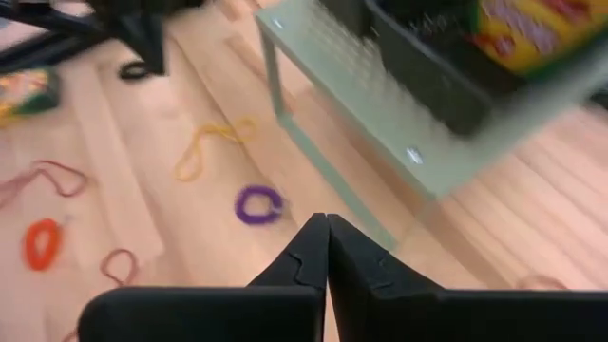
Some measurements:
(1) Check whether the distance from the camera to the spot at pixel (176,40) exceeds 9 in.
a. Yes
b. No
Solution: a.
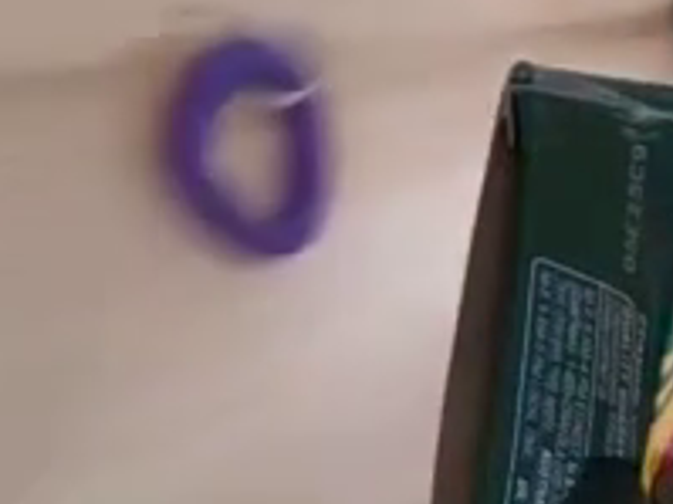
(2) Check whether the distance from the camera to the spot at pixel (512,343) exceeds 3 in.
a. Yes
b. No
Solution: a.
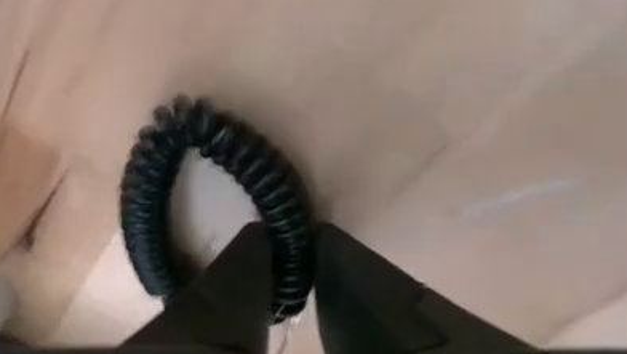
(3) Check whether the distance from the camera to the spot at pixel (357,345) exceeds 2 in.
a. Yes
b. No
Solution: a.
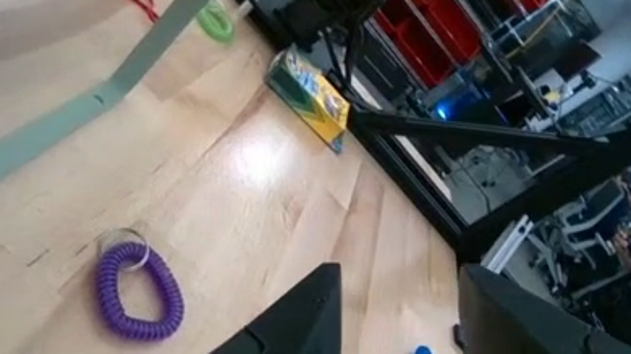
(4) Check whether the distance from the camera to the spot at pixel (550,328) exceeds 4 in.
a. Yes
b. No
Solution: b.
